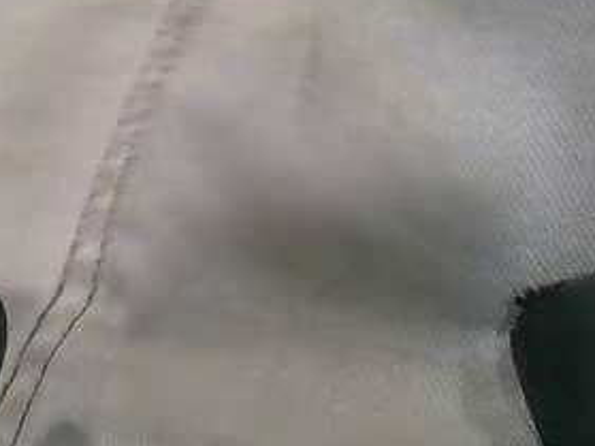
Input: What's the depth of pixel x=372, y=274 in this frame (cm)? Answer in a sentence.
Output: The distance between the lens and pixel x=372, y=274 is 11.4 centimetres.
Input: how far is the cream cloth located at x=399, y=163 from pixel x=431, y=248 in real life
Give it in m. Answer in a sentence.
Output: The 3D distance between pixel x=431, y=248 and the cream cloth located at x=399, y=163 comes to 0.011 metres.
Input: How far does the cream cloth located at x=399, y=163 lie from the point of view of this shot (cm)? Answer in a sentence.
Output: The camera is separated from the cream cloth located at x=399, y=163 by 11.1 centimetres.
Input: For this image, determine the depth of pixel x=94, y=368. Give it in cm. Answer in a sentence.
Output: Pixel x=94, y=368 has a depth from the camera of 12.2 centimetres.
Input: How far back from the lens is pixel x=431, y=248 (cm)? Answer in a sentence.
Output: The distance between the lens and pixel x=431, y=248 is 11.2 centimetres.
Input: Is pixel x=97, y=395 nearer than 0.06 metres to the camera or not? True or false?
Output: false
